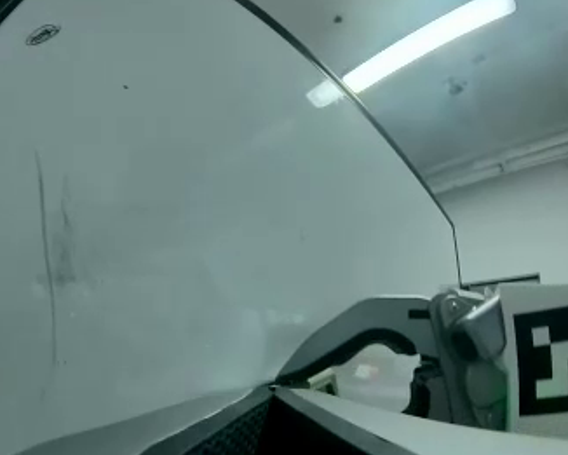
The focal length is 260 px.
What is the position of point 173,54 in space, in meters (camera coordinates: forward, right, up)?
(0.188, -0.088, 0.144)

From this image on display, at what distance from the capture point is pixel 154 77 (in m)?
0.171

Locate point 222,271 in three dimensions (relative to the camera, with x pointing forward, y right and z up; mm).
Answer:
(175, -42, -30)

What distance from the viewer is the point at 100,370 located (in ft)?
0.342

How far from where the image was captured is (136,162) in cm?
14.9

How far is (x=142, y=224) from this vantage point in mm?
143

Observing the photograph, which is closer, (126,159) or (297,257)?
(126,159)

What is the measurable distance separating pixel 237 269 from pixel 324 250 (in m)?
0.113

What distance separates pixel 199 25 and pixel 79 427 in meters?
0.326

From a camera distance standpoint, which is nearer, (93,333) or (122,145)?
(93,333)

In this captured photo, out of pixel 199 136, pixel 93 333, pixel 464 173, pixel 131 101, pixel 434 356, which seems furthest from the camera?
pixel 464 173

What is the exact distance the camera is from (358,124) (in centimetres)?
42.7

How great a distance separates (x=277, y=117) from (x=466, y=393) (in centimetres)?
27.8

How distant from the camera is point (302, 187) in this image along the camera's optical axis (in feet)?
0.873

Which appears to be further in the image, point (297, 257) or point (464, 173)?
point (464, 173)

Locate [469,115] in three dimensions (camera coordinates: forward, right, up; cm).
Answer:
(191.5, 155.0, 96.0)

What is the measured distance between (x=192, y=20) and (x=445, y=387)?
1.169ft

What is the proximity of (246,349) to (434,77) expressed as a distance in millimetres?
2255

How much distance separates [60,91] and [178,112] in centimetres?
8.2

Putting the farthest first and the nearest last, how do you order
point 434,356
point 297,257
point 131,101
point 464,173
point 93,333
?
point 464,173 > point 297,257 > point 131,101 > point 434,356 > point 93,333

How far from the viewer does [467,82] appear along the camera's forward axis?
1643 millimetres

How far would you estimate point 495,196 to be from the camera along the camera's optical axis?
2359 millimetres

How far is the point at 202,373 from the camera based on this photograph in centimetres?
14.4
